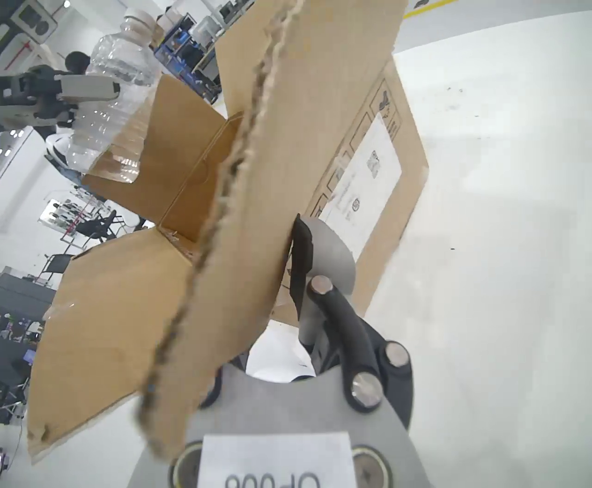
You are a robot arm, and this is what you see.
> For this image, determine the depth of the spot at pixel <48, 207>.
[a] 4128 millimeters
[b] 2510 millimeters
[a] 4128 millimeters
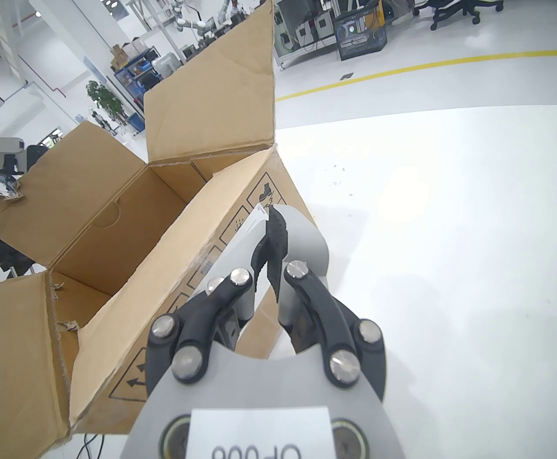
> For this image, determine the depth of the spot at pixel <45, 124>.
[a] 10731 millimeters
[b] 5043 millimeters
[b] 5043 millimeters
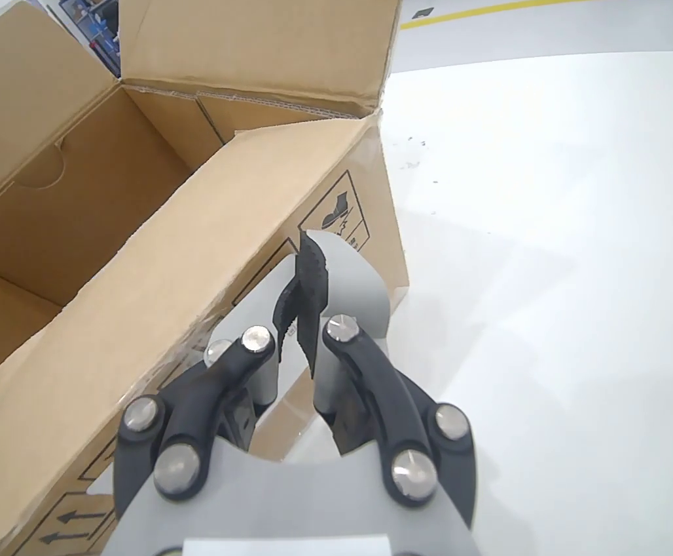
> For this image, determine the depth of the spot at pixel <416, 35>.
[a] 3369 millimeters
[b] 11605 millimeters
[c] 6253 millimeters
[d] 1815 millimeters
[d] 1815 millimeters
